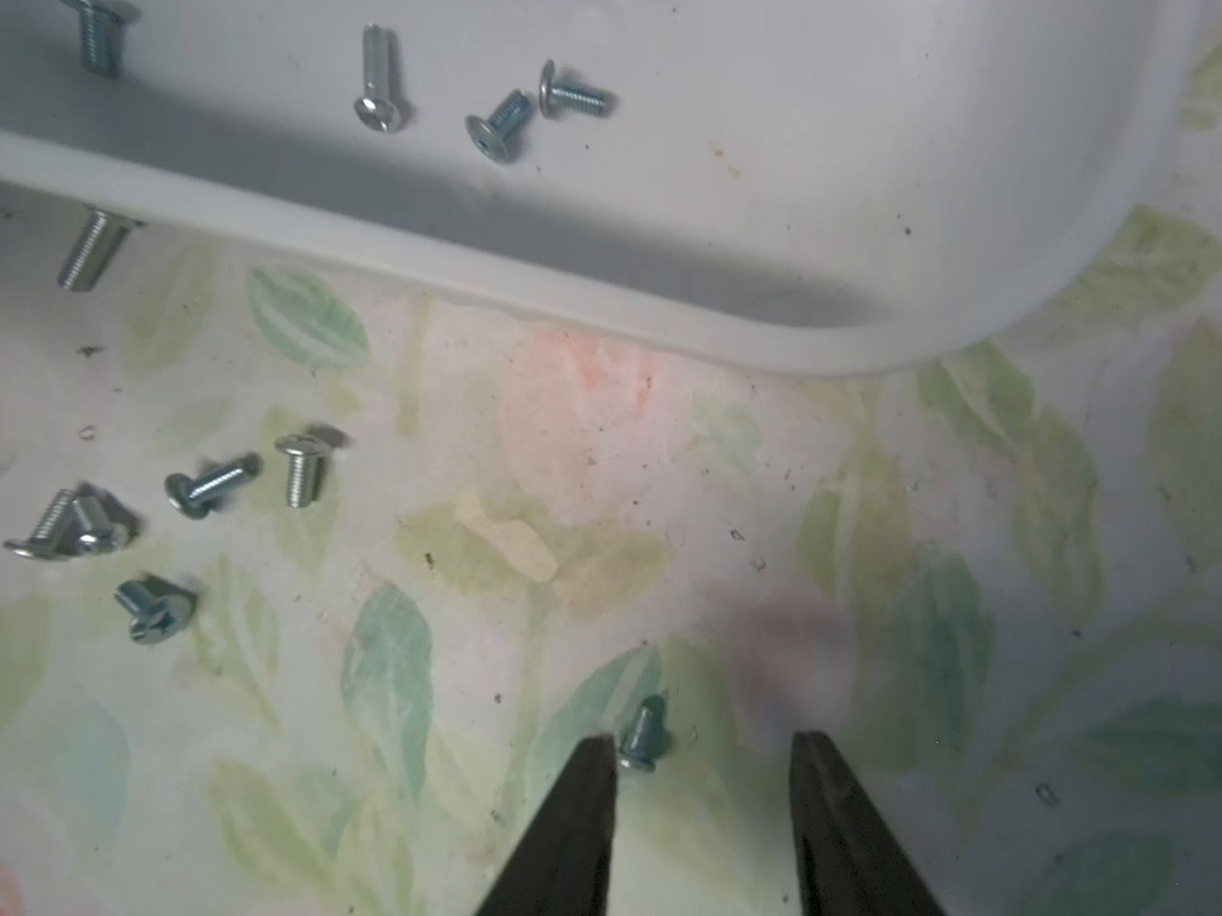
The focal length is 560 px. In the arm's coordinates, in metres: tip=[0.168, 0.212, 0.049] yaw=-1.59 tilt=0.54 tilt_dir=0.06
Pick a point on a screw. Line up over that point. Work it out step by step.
Screw: pixel (491, 130)
Spot straight below the gripper: (696, 672)
Error right in the picture ~ -0.051 m
Error up in the picture ~ 0.125 m
Picture right, in the arm's axes = (cos(yaw), sin(yaw)) = (cos(-1.59), sin(-1.59)) = (-0.019, -1.000)
Picture up, in the arm's axes = (-sin(yaw), cos(yaw)) = (1.000, -0.019)
Move = error right * picture right + error up * picture up = -0.051 * (-0.019, -1.000) + 0.125 * (1.000, -0.019) = (0.126, 0.049) m
New position = tip + move = (0.168, 0.212) + (0.126, 0.049) = (0.294, 0.261) m
Distance to move = sqrt(0.126**2 + 0.049**2) = 0.135 m
Lined up before moving (within 0.02 m)? 0.135 >= 0.02, so no
